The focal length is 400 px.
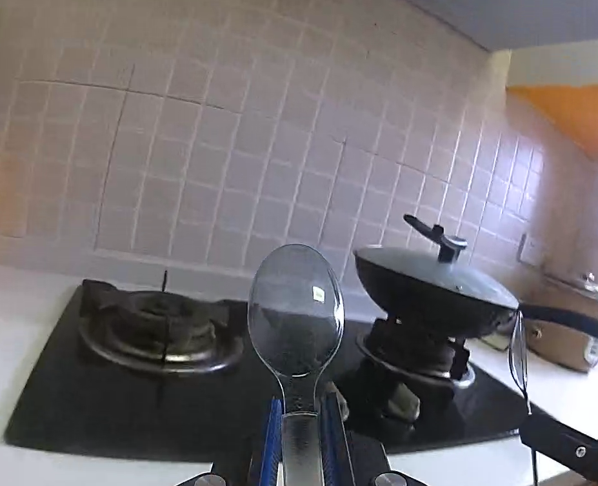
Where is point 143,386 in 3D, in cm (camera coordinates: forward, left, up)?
(36.3, 16.0, -14.1)

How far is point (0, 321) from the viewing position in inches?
15.80

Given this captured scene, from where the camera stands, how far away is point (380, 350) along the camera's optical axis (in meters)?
0.609

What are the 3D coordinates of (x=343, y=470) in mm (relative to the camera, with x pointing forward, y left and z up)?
(78, -10, -51)

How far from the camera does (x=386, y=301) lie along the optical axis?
587 mm

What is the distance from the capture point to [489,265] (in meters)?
1.042

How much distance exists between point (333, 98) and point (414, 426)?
64.9cm

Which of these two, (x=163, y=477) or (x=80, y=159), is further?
(x=80, y=159)

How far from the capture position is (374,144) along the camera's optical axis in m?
0.850

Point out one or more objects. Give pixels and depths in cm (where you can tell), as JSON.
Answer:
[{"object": "clear plastic spoon", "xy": [297, 310]}, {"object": "black gas hob", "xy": [148, 387], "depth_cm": 36.2}]

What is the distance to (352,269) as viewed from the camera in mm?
887

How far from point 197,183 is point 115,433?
0.536 metres

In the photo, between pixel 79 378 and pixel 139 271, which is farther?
pixel 139 271

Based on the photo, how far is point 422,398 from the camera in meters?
0.489

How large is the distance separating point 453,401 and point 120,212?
2.146ft

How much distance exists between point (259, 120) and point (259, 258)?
280 mm

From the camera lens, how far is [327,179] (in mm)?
828

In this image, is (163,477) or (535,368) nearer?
(163,477)
